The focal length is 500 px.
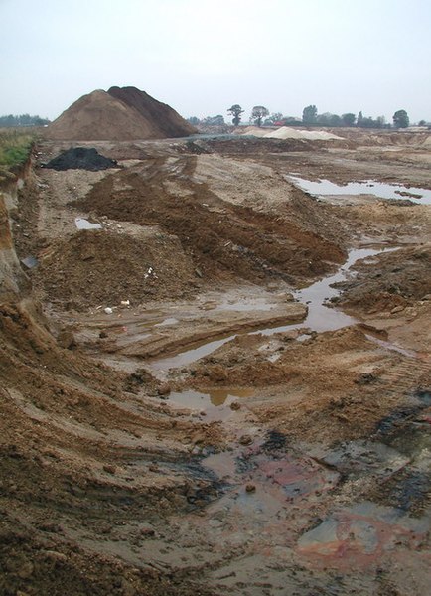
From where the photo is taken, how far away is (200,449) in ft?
20.6

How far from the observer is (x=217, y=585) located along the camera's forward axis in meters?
4.09

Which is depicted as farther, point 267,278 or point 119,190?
point 119,190

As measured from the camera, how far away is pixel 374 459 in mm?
5930

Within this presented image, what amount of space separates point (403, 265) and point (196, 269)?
538 cm

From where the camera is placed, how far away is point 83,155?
1013 inches

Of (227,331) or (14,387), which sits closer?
(14,387)

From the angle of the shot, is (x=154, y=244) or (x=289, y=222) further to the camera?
(x=289, y=222)

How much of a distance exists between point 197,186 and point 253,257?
607 cm

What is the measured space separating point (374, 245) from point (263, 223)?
3.70m

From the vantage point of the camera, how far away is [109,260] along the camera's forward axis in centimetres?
1175

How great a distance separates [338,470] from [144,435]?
2.41 metres

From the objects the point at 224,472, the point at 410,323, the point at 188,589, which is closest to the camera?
the point at 188,589

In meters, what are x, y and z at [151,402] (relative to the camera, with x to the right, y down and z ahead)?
(-0.94, 1.53, 7.34)

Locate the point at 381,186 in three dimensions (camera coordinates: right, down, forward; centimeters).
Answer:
(902, -606, 2727)

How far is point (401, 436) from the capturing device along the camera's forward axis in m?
6.23

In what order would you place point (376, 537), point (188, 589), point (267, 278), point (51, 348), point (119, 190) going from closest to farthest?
1. point (188, 589)
2. point (376, 537)
3. point (51, 348)
4. point (267, 278)
5. point (119, 190)

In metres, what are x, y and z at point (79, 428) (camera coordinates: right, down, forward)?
(-1.59, 1.53, 5.90)

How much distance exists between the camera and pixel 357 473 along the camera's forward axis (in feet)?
18.9

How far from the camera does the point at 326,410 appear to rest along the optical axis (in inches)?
269

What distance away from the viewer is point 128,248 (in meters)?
12.3

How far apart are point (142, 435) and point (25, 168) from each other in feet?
53.7

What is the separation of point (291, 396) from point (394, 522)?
2642mm
